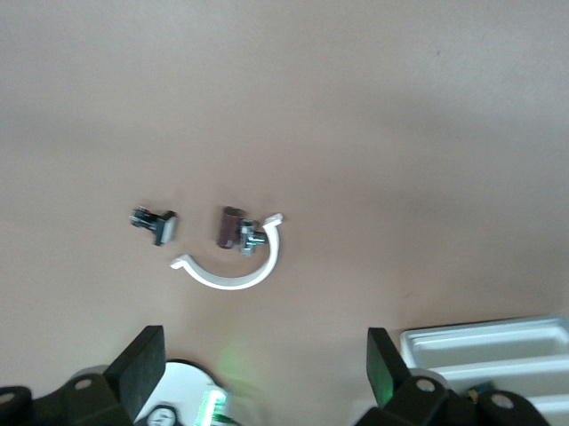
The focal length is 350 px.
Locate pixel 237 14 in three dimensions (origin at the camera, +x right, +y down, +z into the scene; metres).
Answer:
(-0.061, -0.251, 0.423)

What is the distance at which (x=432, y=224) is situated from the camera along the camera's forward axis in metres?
0.54

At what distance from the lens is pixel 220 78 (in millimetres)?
456

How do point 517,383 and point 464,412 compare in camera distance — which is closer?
point 464,412

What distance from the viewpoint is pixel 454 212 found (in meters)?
0.53

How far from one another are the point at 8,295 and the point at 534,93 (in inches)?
35.72

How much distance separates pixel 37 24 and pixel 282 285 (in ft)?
1.65

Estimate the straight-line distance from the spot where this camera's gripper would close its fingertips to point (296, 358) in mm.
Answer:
552

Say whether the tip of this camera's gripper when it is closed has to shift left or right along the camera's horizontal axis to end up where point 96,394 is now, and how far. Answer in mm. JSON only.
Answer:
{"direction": "left", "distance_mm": 45}

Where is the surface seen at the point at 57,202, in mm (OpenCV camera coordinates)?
(-364, -22, 541)

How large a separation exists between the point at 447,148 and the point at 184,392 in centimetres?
62.4

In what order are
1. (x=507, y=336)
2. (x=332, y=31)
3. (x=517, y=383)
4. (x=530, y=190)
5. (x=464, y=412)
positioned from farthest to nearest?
(x=507, y=336), (x=517, y=383), (x=530, y=190), (x=332, y=31), (x=464, y=412)

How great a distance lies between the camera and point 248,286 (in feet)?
1.88

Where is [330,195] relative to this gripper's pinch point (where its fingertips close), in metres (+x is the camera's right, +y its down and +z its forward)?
(0.075, -0.094, 0.359)

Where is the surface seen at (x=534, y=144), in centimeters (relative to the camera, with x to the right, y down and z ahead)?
(34.8, -10.2, 48.1)

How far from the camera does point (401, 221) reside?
1.768 ft

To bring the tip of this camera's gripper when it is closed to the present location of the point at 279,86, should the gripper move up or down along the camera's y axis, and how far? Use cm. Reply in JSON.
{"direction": "up", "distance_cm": 23.6}

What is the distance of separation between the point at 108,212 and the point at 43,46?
24.0cm

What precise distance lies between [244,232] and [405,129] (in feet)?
0.91

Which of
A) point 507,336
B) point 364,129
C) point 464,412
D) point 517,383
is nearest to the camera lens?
point 464,412

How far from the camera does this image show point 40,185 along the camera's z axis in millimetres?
529

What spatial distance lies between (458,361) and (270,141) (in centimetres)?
49.8

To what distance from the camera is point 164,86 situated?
46.2 cm

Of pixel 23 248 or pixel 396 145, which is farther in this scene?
pixel 23 248

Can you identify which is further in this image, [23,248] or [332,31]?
[23,248]

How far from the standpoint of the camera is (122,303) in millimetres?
624

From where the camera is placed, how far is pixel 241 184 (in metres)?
0.52
